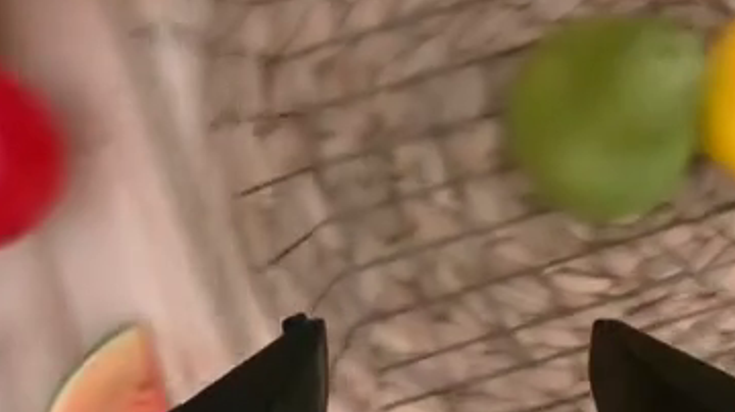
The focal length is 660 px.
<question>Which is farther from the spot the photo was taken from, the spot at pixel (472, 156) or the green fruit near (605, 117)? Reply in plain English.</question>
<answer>Out of the spot at pixel (472, 156) and the green fruit near (605, 117), the one further from the camera is the spot at pixel (472, 156).</answer>
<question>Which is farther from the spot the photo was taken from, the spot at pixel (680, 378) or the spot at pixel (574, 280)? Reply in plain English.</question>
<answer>Out of the spot at pixel (680, 378) and the spot at pixel (574, 280), the one further from the camera is the spot at pixel (574, 280).</answer>
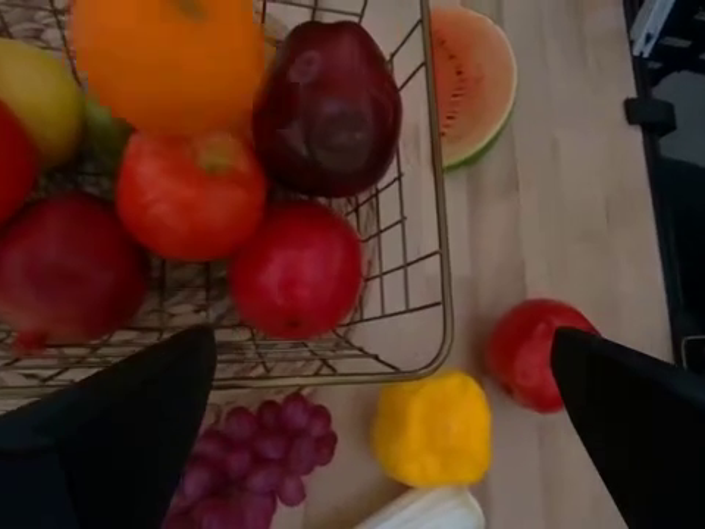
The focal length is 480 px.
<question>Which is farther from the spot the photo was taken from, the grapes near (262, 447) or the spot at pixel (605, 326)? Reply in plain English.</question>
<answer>Out of the grapes near (262, 447) and the spot at pixel (605, 326), the one further from the camera is the spot at pixel (605, 326).</answer>
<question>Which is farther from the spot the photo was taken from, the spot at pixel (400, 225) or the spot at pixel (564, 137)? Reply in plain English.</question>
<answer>Out of the spot at pixel (400, 225) and the spot at pixel (564, 137), the one further from the camera is the spot at pixel (564, 137).</answer>
